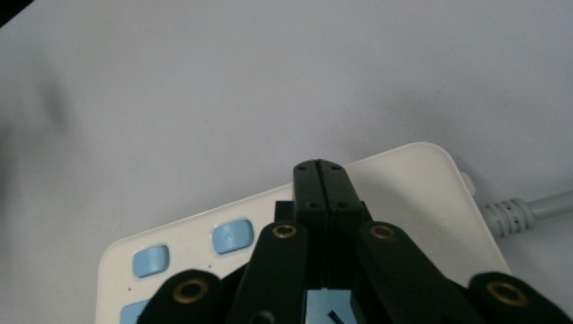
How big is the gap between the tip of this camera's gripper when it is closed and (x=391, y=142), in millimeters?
56

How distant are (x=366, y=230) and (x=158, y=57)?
0.222 meters

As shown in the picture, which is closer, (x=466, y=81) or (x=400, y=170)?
(x=400, y=170)

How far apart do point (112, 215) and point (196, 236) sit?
95 mm

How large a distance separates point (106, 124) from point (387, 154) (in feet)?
0.688

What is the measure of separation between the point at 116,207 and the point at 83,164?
0.056m

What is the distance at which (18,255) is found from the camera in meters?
0.207

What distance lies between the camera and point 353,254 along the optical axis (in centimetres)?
7.5

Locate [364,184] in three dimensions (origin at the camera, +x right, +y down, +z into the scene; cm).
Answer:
(3.0, 0.8, 11.2)

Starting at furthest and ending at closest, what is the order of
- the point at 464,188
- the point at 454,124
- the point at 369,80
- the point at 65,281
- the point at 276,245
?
1. the point at 65,281
2. the point at 369,80
3. the point at 454,124
4. the point at 464,188
5. the point at 276,245

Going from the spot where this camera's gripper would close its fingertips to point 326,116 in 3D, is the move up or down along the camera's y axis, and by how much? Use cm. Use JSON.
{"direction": "up", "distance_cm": 3.3}

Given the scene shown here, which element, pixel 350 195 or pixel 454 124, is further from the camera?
pixel 454 124

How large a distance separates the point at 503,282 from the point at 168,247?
12.3 centimetres

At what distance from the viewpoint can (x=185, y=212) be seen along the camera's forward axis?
17.0 centimetres

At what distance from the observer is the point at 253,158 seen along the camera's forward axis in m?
0.167

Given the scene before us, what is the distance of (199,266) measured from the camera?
0.404 ft

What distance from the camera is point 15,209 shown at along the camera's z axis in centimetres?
22.6

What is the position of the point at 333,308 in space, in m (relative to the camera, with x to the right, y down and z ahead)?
(0.015, 0.046, 0.093)

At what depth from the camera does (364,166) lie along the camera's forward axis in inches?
4.53

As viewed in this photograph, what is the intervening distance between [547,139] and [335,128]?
0.090 metres

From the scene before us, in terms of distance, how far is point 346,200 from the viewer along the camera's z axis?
0.078m

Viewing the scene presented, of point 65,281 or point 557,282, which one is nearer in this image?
point 557,282

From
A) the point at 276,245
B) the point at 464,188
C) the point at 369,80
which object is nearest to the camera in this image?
the point at 276,245

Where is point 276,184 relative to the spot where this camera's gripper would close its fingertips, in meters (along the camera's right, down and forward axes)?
(-0.014, 0.003, 0.044)

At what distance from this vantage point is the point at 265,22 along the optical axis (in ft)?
0.661

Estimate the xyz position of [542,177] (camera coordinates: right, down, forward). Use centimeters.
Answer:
(10.4, 0.6, 11.7)

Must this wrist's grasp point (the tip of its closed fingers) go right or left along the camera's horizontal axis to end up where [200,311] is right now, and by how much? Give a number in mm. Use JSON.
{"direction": "left", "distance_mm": 24}
